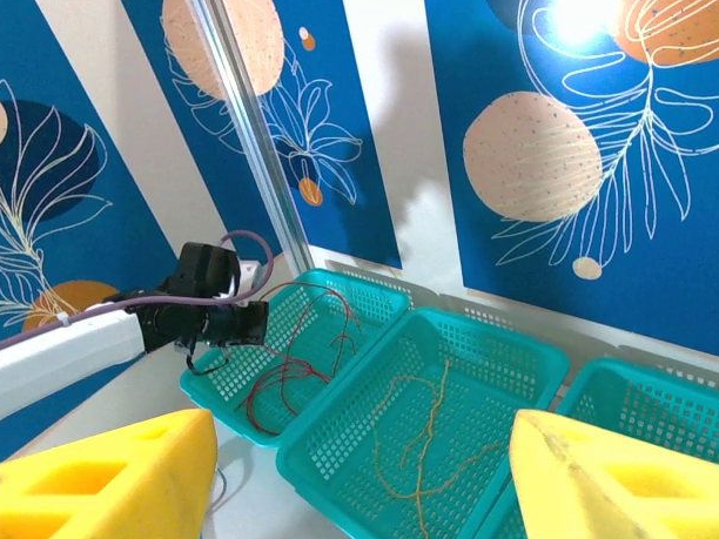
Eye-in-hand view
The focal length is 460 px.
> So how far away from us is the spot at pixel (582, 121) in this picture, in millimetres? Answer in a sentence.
The camera is 489 millimeters from the spot at pixel (582, 121).
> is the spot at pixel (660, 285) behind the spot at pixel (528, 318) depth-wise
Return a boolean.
False
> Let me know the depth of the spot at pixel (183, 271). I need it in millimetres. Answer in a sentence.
Its depth is about 575 millimeters.
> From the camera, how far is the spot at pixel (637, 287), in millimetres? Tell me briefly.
Depth: 557 millimeters.
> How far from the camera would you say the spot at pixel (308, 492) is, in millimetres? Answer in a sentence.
The camera is 549 millimeters from the spot at pixel (308, 492).
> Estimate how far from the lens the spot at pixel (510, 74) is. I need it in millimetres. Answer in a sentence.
That's 510 millimeters.
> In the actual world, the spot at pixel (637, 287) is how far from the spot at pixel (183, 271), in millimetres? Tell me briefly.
Straight line: 557 millimeters.
